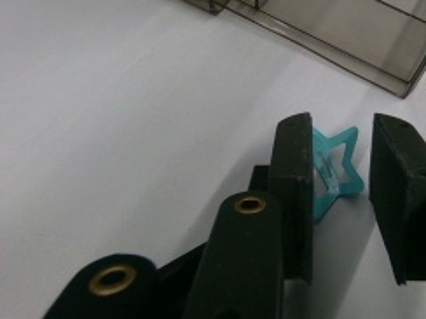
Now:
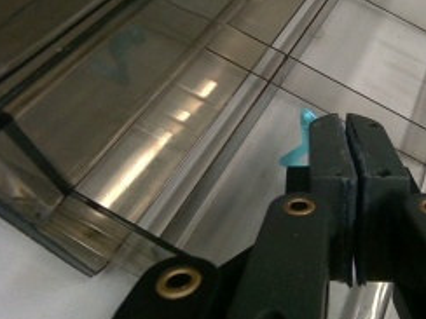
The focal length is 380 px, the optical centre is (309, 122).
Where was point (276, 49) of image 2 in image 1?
out of view
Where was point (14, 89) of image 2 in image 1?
out of view
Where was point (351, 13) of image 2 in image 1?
out of view
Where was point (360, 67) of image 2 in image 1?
out of view
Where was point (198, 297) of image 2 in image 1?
on the gripper
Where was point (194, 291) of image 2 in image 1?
on the gripper
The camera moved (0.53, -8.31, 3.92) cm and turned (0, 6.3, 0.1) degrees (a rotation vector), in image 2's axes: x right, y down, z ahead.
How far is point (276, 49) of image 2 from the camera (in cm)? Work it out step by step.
Same point in image 1: out of view, so can't triangulate
Depth by eye ≈ 15.6 cm
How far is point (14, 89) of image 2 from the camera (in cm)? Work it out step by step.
Same point in image 1: out of view, so can't triangulate
Depth by eye ≈ 5.1 cm
